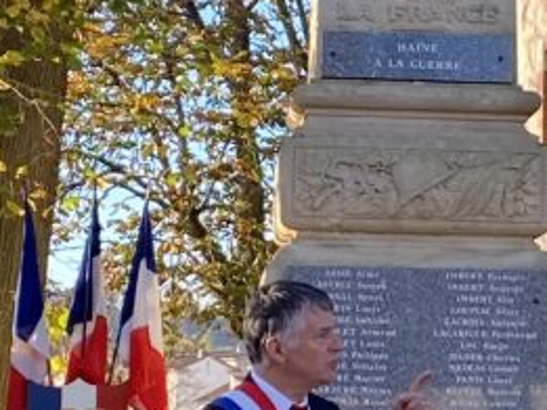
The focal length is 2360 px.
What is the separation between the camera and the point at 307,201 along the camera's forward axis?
1021 cm

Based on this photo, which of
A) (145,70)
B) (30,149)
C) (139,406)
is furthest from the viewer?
(145,70)

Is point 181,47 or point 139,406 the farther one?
point 181,47

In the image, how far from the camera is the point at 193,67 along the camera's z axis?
18.4m

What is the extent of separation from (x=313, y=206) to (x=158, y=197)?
46.9 ft

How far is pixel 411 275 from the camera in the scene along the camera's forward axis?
10192 mm

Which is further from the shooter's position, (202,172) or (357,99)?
(202,172)

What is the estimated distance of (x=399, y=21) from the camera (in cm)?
1047

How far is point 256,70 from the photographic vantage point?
22.8 m

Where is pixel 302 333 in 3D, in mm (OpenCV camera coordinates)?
(72, 317, 5816)

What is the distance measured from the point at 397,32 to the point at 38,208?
7016mm

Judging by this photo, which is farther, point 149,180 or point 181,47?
point 149,180

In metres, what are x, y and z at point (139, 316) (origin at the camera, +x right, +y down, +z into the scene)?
(-0.72, 0.60, 12.72)

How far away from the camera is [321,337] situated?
19.1 ft

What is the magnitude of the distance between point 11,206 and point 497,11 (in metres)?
6.43

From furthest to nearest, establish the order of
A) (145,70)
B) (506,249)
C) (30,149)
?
(145,70) → (30,149) → (506,249)

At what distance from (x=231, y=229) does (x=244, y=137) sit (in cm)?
265

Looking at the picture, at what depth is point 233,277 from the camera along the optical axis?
25.5m

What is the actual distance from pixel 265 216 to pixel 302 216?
15.5 m

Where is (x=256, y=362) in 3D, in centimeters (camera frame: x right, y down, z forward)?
(-4, 39, 588)

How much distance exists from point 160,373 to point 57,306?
1228 centimetres

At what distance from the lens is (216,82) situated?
23261 millimetres

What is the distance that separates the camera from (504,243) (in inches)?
407
